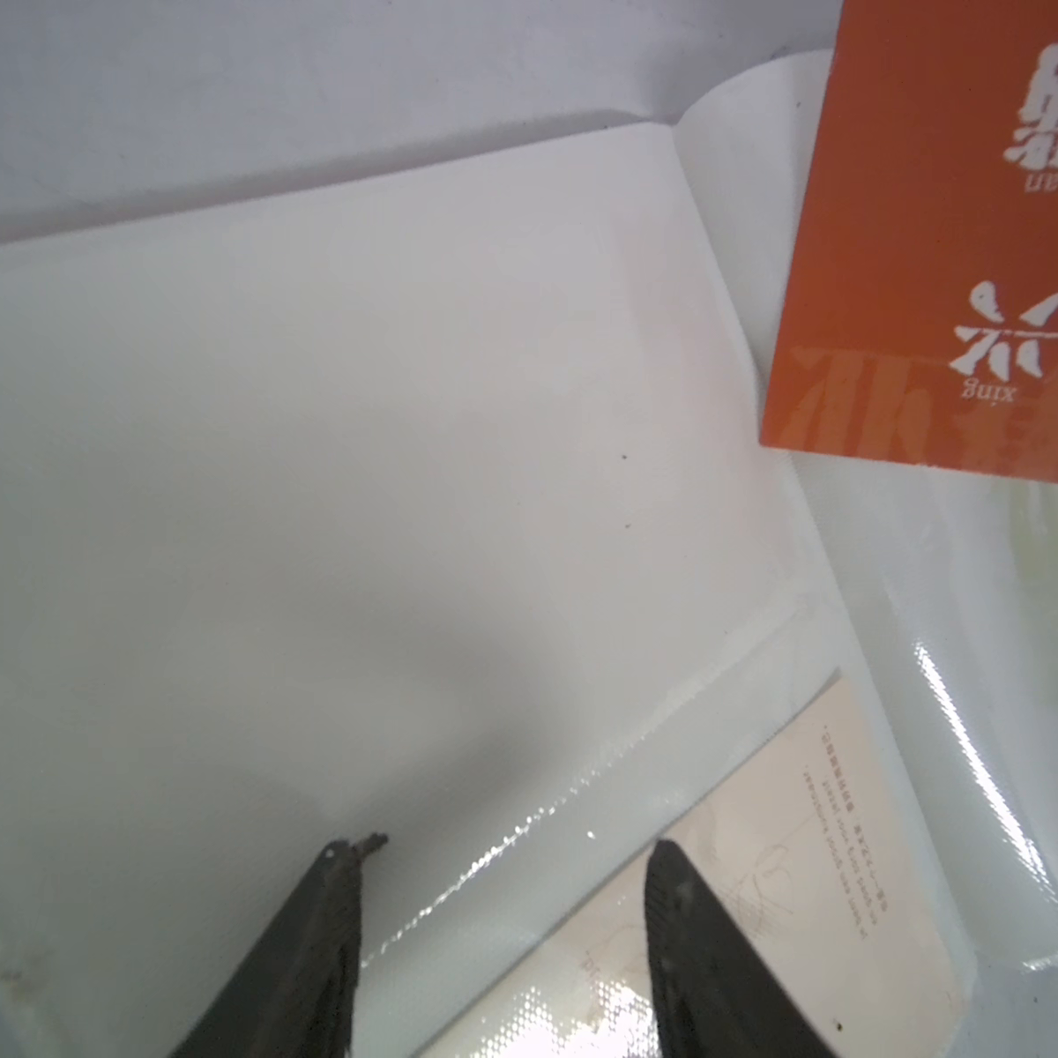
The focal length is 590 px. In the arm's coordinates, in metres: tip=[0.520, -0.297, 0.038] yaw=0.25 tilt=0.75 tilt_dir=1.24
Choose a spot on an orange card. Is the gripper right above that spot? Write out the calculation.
Orange card: at (1046, 299)
Where the gripper would land: (454, 843)
Offset right in the image ≈ 0.111 m
Offset up in the image ≈ 0.098 m
Image right, in the arm's axes = (cos(yaw), sin(yaw)) = (cos(0.25), sin(0.25)) = (0.969, 0.247)
Image up, in the arm's axes = (-sin(yaw), cos(yaw)) = (-0.247, 0.969)
Move = offset right × image right + offset up × image up = 0.111 × (0.969, 0.247) + 0.098 × (-0.247, 0.969) = (0.083, 0.122) m
New position = tip + move = (0.520, -0.297) + (0.083, 0.122) = (0.603, -0.175) m
Length of the move = √(0.083² + 0.122²) = 0.148 m
Lined up (within 0.02 m)? 0.148 ≥ 0.02, so no
